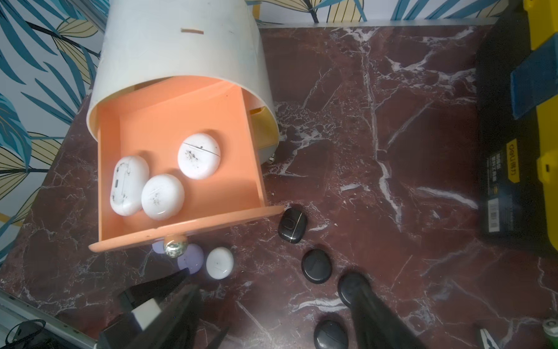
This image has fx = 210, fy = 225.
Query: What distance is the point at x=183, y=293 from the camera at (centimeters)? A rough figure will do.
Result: 8 cm
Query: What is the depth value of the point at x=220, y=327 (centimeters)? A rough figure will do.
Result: 36 cm
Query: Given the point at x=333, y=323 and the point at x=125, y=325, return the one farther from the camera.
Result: the point at x=333, y=323
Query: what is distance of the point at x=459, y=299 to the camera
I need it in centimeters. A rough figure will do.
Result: 31 cm
